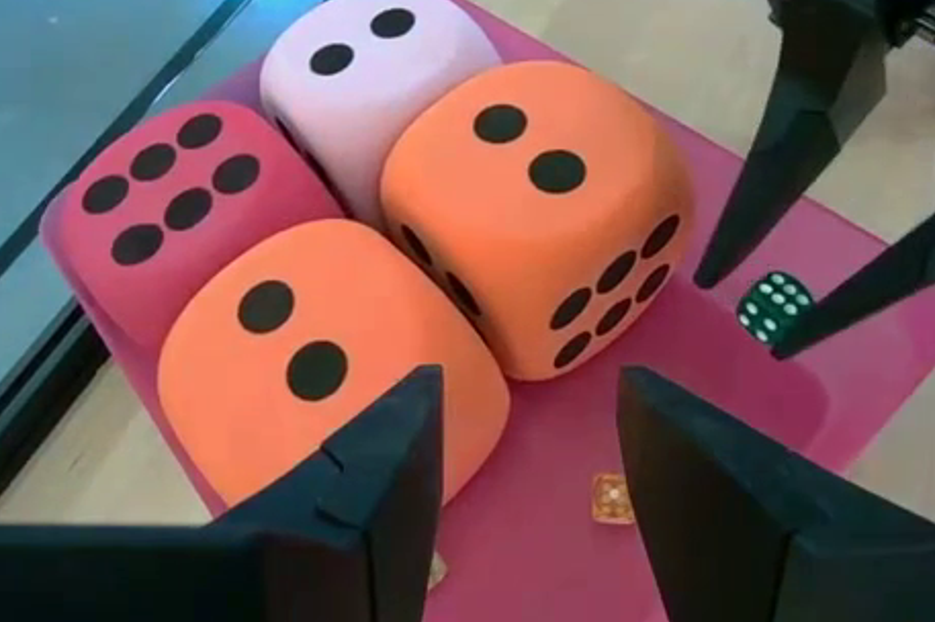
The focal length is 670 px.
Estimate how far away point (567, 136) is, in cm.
19.9
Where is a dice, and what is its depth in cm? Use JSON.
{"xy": [535, 187], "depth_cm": 19.2}
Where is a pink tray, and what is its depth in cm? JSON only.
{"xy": [549, 580], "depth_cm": 23.4}
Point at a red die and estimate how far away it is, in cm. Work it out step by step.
Position in the image: (199, 183)
Edges: (76, 288), (282, 139)
Apparent span = √((282 - 76)² + (288 - 139)²) = 254 px
Physical span ≈ 8.4 cm
Distance = focal length · physical span / apparent span = 670 · 8.4 / 254 = 22.2 cm
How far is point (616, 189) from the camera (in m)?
0.188
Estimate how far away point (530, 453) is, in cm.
25.8
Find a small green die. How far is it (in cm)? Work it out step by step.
Position in the image: (776, 299)
Edges: (748, 331), (797, 278)
Apparent span = √((797 - 748)² + (331 - 278)²) = 72 px
Physical span ≈ 2.0 cm
Distance = focal length · physical span / apparent span = 670 · 2.0 / 72 = 18.6 cm
